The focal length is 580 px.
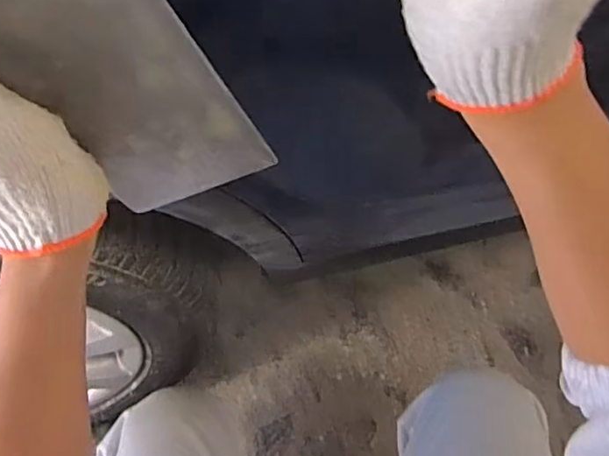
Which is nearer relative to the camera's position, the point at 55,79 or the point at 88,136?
the point at 55,79

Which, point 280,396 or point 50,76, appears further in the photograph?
point 280,396

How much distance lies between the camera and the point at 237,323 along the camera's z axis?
1.093 metres

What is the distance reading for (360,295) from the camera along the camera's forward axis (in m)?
1.110

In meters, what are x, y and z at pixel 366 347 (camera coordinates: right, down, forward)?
(0.115, 0.224, 1.069)

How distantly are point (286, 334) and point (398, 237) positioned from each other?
0.486 metres

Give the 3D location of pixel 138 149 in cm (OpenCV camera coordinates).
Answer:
(-9.1, -4.3, 31.4)

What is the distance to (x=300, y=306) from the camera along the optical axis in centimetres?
111.8

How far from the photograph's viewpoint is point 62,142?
24.9cm

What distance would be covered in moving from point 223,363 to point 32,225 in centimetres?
83.2

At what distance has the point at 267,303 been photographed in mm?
1129

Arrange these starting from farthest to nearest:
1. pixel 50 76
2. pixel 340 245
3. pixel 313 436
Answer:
pixel 313 436 > pixel 340 245 > pixel 50 76

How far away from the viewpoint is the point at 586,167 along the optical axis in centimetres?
28.4

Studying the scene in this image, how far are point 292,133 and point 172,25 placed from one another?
338 mm

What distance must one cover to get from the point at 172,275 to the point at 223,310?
1.710ft

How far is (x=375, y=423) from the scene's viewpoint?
996mm

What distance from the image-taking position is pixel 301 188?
0.615 meters

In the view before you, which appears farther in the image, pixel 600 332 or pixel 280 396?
pixel 280 396

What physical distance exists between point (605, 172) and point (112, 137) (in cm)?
25.0

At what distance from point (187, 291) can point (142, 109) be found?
0.374 m

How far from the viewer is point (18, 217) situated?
24.5 centimetres

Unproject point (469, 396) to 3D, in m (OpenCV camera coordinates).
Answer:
(0.204, 0.209, 0.714)

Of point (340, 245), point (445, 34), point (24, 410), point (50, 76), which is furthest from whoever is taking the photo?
point (340, 245)
